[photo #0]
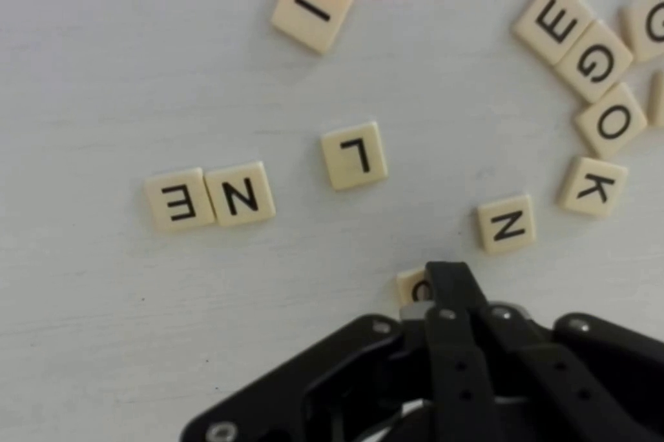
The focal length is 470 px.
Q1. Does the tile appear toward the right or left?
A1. Left.

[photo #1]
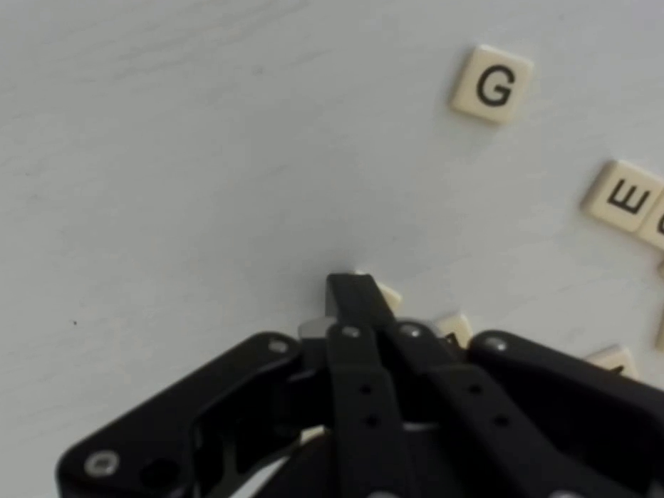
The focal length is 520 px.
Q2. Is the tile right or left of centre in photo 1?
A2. Right.

